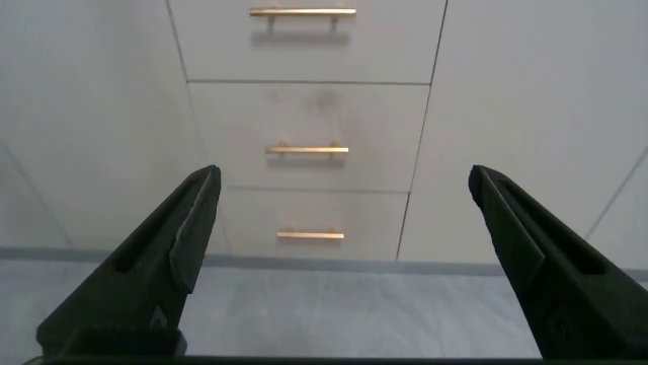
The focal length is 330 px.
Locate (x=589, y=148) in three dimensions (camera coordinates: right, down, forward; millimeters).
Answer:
(451, -58, 549)

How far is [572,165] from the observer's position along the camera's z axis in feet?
1.874

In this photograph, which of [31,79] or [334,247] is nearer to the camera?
[31,79]

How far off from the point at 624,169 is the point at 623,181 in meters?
0.030

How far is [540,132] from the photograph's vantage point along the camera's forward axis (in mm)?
535

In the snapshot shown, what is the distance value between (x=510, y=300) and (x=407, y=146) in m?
0.506

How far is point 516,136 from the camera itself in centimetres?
54.1

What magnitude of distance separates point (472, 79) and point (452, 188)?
0.670 feet

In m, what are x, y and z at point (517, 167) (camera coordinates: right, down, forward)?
(0.346, -0.026, 0.579)

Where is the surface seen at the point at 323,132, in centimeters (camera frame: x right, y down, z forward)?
(0.3, -8.4, 54.9)

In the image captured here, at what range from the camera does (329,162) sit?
1.921 feet

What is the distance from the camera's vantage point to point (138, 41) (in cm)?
47.5

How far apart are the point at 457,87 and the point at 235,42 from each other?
13.15 inches

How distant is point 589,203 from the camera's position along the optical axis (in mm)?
620

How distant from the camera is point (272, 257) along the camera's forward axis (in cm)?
74.2

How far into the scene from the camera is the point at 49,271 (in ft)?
2.765

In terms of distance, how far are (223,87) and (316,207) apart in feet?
0.913

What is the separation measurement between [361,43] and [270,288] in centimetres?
58.6

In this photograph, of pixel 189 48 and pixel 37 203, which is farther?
pixel 37 203

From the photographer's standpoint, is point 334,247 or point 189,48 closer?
point 189,48

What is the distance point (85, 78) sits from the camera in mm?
512
